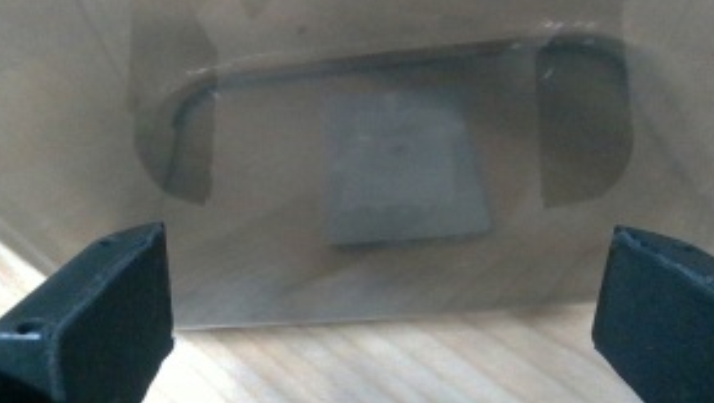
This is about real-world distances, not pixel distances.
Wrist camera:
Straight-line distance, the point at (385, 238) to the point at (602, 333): 4.1 cm.
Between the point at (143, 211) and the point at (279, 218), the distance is 2.4 cm.
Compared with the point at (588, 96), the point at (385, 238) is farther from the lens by 2.5 cm.
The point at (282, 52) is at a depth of 6.7 cm.
